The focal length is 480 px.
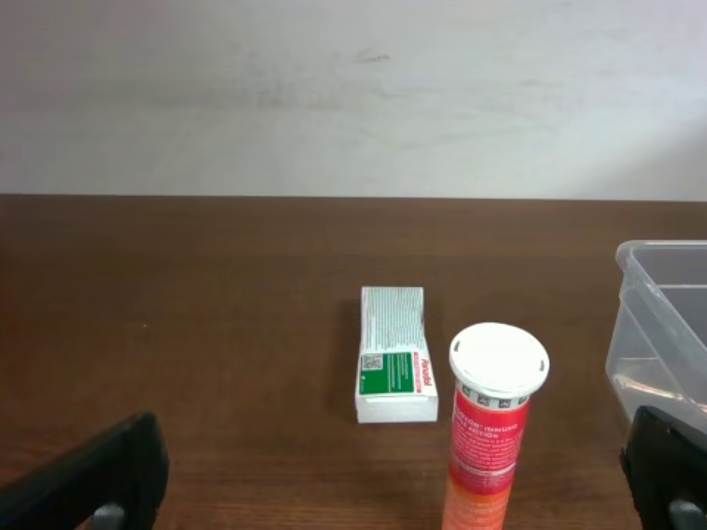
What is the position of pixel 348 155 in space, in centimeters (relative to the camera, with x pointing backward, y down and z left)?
(-60.1, -13.7, 0.5)

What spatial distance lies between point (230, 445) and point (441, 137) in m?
0.425

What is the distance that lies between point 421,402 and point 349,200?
0.368 meters

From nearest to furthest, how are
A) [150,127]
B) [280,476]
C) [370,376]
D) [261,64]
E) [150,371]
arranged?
[280,476], [370,376], [150,371], [261,64], [150,127]

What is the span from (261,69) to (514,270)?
0.364 meters

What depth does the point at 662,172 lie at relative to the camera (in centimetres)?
57.0

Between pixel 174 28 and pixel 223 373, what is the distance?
15.95 inches

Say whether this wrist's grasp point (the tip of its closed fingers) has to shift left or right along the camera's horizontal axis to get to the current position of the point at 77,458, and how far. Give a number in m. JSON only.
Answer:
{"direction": "left", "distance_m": 0.051}

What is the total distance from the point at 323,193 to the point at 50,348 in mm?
345

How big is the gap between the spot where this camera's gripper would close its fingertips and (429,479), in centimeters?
20.1

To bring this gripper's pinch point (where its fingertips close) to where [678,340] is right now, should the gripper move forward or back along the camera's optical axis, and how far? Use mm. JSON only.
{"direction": "forward", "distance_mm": 128}

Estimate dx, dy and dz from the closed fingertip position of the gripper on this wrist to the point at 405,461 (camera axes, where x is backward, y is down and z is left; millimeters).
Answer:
(-188, 83, -23)

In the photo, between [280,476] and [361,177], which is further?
[361,177]

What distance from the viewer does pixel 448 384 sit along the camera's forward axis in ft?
1.095

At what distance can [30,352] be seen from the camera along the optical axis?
389mm

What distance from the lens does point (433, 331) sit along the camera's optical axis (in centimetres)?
38.5

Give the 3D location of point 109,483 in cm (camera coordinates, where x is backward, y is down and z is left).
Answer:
(-8.2, 3.6, 4.0)

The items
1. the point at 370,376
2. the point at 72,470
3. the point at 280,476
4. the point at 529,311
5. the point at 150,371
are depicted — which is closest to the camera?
the point at 72,470

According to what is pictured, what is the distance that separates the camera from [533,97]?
544 millimetres

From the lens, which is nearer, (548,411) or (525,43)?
(548,411)

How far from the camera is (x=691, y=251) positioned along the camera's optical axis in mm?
287

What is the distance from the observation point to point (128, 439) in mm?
87

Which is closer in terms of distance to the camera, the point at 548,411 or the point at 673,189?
the point at 548,411

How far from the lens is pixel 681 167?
564 millimetres

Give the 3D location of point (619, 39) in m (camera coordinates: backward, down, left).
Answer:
(-0.502, -0.252, -0.296)

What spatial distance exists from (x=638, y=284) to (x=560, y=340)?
0.110 metres

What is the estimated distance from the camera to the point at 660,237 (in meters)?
0.502
